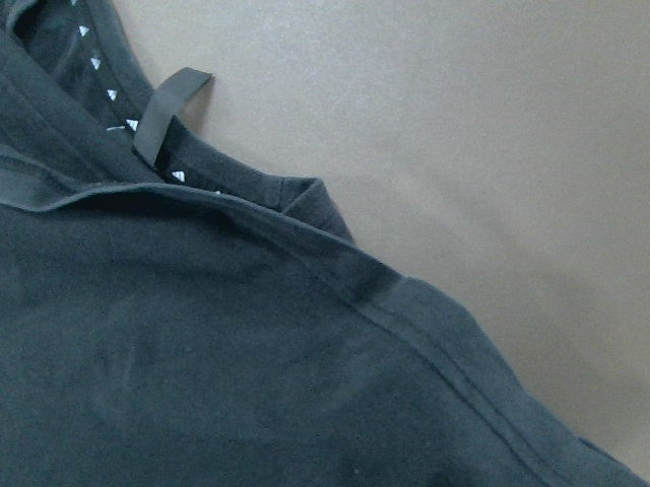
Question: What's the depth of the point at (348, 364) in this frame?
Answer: 0.183 metres

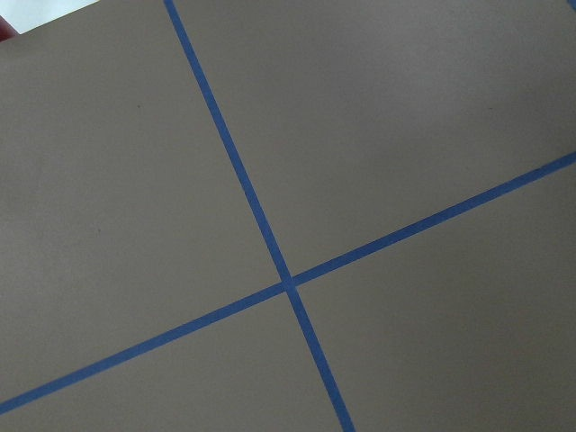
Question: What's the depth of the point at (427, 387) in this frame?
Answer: 0.368 metres

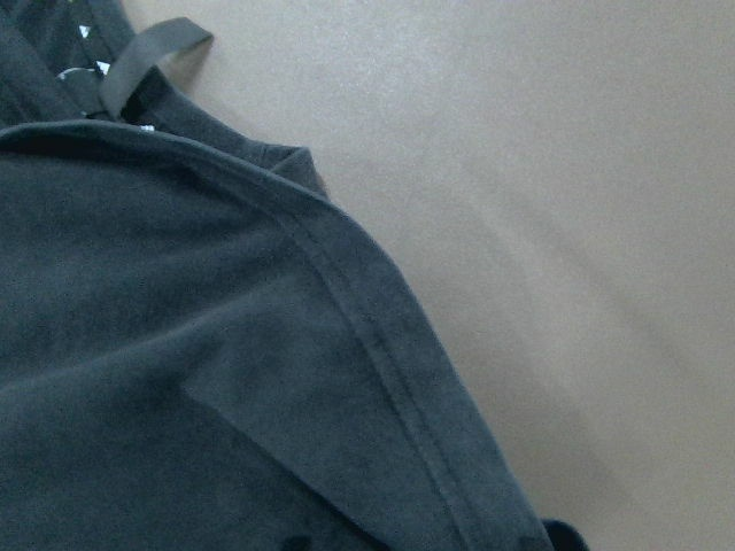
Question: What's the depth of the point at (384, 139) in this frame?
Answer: 0.196 metres

